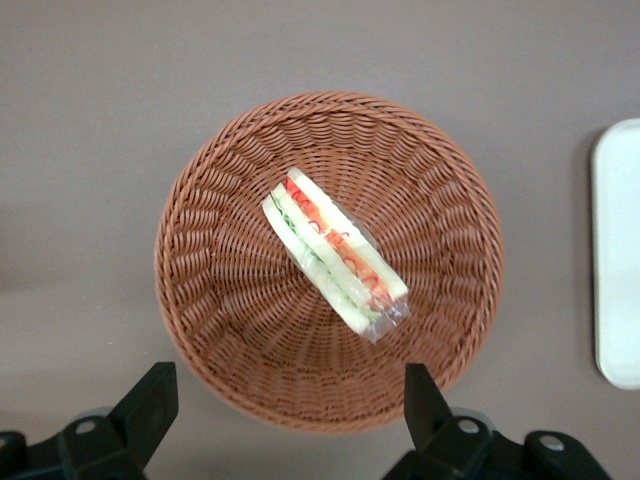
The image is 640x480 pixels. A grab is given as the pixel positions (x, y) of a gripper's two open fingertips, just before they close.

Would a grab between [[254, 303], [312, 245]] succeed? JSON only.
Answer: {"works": false, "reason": "slips"}

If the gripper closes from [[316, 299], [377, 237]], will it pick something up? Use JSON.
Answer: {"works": true}

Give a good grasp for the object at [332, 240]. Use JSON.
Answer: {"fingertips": [[304, 296], [374, 224]]}

